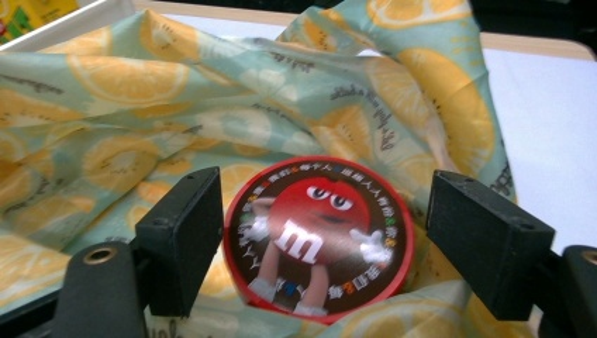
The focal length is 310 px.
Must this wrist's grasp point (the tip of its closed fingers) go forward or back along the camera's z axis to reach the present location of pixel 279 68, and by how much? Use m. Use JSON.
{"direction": "forward", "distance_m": 0.060}

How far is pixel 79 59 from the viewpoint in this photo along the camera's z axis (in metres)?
0.150

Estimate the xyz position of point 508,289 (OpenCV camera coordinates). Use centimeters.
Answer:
(4.7, 2.7, 6.7)

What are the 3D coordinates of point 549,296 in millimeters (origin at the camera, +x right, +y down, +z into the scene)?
(51, 26, 62)

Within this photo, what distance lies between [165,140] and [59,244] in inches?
3.32

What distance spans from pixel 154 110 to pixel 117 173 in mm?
53

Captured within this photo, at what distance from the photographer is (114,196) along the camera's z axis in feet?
0.648

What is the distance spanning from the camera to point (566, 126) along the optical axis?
24.4 centimetres

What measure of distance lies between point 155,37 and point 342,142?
0.125 m

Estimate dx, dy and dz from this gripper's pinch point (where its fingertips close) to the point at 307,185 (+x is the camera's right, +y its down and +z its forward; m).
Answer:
(-0.006, -0.001, -0.013)

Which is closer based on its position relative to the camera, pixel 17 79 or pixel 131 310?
pixel 131 310

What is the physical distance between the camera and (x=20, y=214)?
6.41 inches

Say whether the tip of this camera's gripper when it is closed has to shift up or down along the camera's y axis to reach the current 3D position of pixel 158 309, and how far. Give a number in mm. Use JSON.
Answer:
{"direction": "down", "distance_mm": 24}

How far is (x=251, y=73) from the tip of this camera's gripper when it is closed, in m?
0.093

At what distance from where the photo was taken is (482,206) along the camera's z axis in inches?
2.82

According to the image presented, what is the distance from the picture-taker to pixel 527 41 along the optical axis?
1.198 feet

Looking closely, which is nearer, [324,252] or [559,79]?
[324,252]

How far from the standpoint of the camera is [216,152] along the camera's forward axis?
8.73 inches

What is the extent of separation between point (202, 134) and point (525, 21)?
103.4 centimetres

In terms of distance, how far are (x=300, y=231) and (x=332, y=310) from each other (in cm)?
3.1

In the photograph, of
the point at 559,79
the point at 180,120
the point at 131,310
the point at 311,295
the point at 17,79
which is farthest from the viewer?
the point at 559,79

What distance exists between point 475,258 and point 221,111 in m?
0.163

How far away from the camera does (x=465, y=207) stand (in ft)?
0.253

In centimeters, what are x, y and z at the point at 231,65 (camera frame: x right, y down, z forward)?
(-3.8, -5.9, 17.4)

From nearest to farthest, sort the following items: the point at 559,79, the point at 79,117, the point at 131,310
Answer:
the point at 131,310 < the point at 79,117 < the point at 559,79

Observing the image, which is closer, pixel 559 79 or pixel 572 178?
pixel 572 178

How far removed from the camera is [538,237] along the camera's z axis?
0.205 ft
